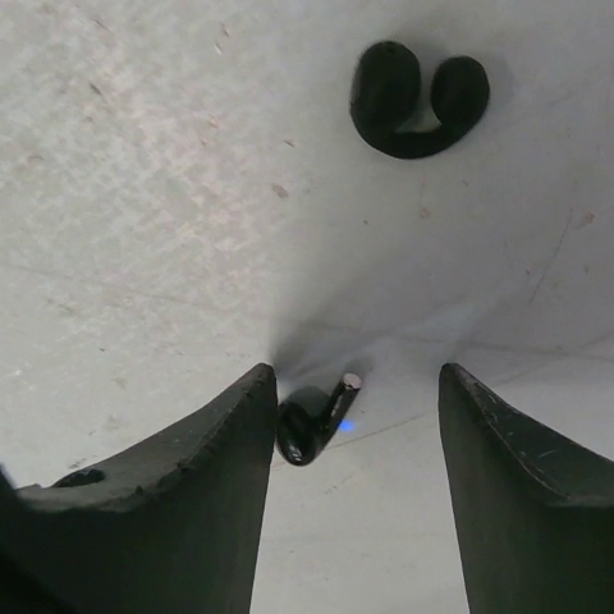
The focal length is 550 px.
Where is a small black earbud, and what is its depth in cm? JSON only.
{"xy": [385, 96], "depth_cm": 10.4}
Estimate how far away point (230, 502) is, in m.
0.096
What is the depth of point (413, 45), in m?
0.108
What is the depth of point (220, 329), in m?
0.146
